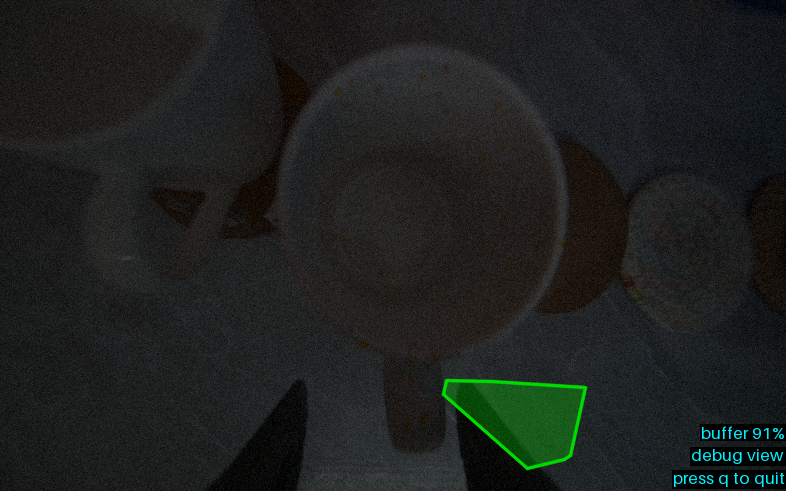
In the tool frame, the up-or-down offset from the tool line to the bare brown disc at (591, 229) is 1 cm up.
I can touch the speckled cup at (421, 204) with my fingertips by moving 3 cm right, 3 cm up and 11 cm forward.
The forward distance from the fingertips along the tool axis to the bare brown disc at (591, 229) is 11 cm.
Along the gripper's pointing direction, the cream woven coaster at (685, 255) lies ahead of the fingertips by 11 cm.
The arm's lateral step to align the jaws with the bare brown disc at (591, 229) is 14 cm right.
